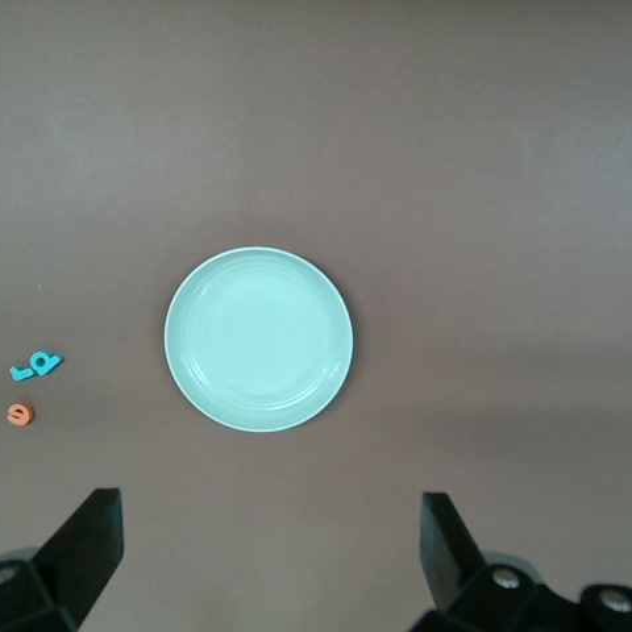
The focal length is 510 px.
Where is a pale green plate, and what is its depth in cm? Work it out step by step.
Pixel: (258, 335)
Endpoints: (165, 339), (352, 339)
Size in pixels = 352 - 165 = 187 px
Actual size ≈ 19.7 cm
Depth = focal length × actual size / size in pixels = 510 × 19.7 / 187 = 53.7 cm
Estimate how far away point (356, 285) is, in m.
0.542
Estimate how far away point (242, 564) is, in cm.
60.8
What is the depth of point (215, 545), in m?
0.606
